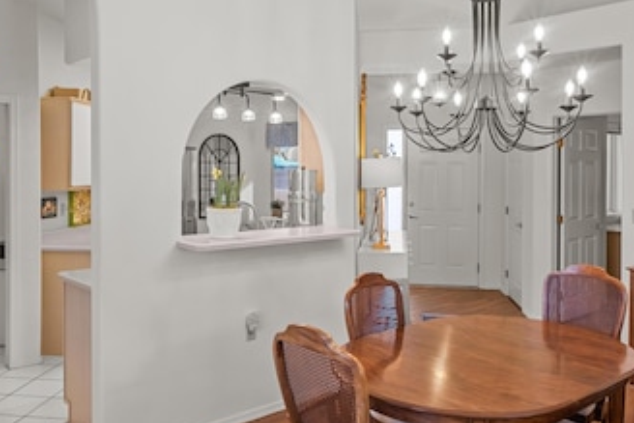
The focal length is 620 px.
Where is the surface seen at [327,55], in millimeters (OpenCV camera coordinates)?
(62, -1004, 3958)

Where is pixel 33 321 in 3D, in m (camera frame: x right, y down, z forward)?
(-2.14, 0.83, 4.61)

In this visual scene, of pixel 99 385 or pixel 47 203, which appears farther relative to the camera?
pixel 47 203

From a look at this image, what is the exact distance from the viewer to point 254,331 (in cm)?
364

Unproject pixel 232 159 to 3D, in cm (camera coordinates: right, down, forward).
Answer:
(-118, -73, 858)

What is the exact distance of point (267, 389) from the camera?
12.3 ft

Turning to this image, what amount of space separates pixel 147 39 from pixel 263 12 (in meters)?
0.80

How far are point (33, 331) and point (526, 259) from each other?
15.1 ft

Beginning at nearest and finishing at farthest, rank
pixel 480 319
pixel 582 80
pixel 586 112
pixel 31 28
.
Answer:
pixel 582 80 → pixel 480 319 → pixel 31 28 → pixel 586 112

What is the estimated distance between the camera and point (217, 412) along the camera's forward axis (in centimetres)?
352

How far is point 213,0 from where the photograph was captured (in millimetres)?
3363

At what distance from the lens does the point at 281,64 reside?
12.2 feet

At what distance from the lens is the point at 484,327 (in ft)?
9.77

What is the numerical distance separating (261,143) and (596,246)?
453 centimetres

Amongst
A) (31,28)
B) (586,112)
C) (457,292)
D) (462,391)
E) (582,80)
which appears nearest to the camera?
(462,391)

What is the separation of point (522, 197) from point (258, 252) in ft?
13.0

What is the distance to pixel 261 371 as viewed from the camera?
3718mm

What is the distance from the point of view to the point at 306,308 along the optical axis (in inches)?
154

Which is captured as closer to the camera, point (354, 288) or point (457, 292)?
point (354, 288)

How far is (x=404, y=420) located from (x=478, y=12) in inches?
72.5

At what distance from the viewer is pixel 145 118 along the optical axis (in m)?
3.11

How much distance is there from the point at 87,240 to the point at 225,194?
6.85ft
